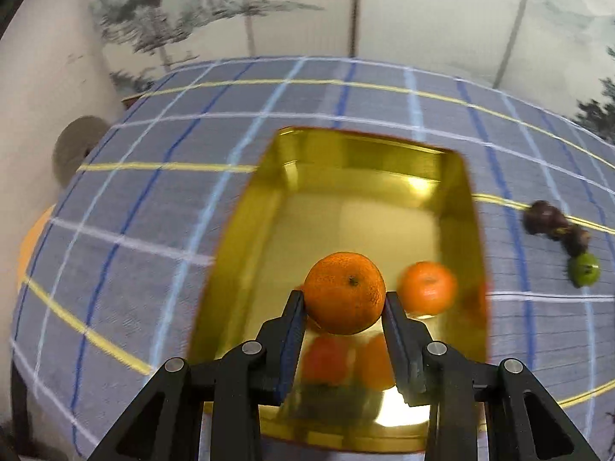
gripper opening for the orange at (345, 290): 0.035 m
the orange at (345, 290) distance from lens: 0.105 m
